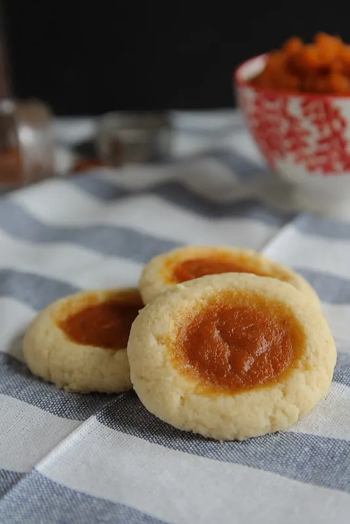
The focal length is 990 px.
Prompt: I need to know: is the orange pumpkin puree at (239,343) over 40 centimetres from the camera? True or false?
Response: false

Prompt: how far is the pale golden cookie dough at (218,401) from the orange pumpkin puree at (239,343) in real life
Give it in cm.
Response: 1.9 centimetres

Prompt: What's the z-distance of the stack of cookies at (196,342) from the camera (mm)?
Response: 263 millimetres

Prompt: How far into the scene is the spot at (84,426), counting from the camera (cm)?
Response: 26.2 centimetres

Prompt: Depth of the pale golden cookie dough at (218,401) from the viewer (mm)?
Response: 251 millimetres

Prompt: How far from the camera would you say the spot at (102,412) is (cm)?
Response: 26.8 centimetres

